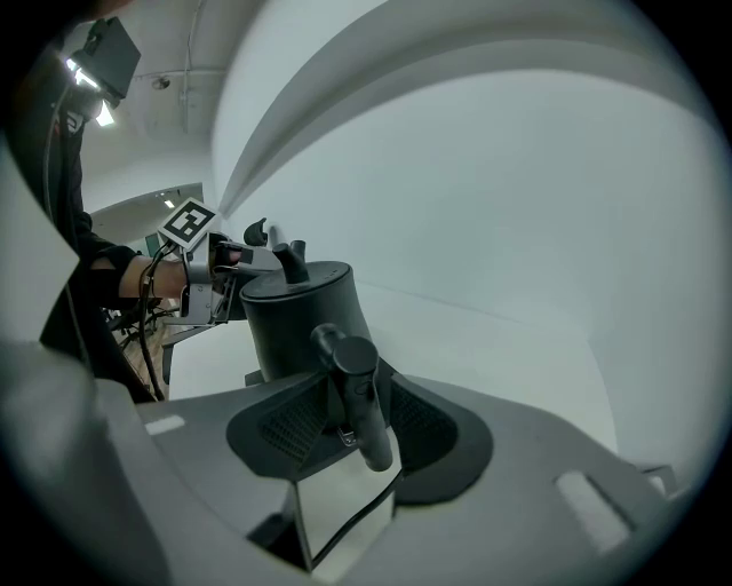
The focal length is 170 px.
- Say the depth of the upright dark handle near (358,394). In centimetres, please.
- It's roughly 8.8 cm from the lens.
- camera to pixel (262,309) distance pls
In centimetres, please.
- Roughly 11.3 cm from the viewpoint.
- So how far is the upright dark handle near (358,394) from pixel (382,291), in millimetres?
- Somewhere around 499 mm.
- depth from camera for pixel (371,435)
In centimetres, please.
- Depth: 9.6 cm.
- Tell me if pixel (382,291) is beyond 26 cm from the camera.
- yep
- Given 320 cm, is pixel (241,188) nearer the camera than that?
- yep
